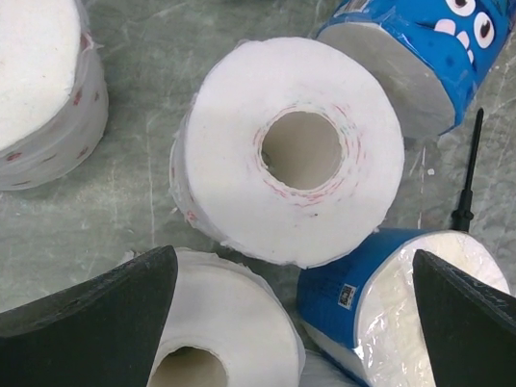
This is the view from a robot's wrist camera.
If this image were mirrored top-to-bottom, would the bare white roll near (286, 163) then be to the right or left of the blue roll near (423, 27)?
(1) left
(2) right
1
Treated as a south-up map, would the bare white roll near (286, 163) lie to the south of the blue roll near (423, 27)?
(1) no
(2) yes
1
With sorted(objs, key=lambda o: -o.x), would the blue roll near (423, 27) appear after or before a detection at the image's centre column?
(1) after
(2) before
2
